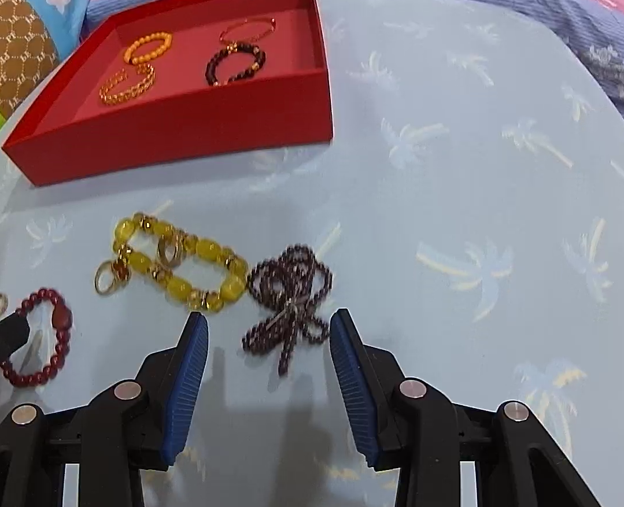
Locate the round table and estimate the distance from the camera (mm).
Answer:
(469, 192), 186 mm

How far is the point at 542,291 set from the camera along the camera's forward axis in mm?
152

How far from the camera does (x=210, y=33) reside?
321 mm

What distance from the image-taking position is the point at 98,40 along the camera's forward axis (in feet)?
0.956

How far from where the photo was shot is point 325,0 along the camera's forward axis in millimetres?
342

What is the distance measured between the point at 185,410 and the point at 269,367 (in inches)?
2.62

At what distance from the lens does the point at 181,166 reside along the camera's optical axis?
0.215 metres

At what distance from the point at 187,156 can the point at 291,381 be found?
152 millimetres

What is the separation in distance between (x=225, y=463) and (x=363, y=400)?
0.281ft

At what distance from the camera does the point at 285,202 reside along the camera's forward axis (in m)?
0.193

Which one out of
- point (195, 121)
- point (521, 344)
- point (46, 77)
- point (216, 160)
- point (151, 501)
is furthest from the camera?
point (46, 77)

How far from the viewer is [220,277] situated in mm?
174

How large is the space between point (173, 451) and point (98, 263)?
15.3cm

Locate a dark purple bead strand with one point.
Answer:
(287, 276)

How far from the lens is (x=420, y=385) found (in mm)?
81

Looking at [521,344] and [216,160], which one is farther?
[216,160]

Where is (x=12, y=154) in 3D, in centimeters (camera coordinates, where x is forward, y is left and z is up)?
(18.8, 21.9, 7.1)

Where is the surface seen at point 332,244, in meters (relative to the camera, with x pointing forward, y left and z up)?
(0.178, -0.010, 0.005)

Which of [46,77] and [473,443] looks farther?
[46,77]
